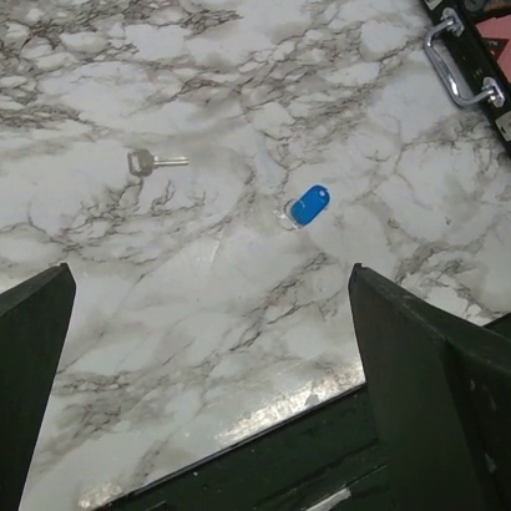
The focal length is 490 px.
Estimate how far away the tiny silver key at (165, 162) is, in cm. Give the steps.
Physical span ≈ 5.2 cm
Edges: (128, 162), (188, 162)
Span in the image = 188 − 128 = 60 px
Depth = focal length × physical span / span in the image = 490 × 5.2 / 60 = 42.5 cm
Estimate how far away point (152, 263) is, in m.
0.40
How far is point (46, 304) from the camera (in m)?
0.13
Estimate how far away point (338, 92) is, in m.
0.52
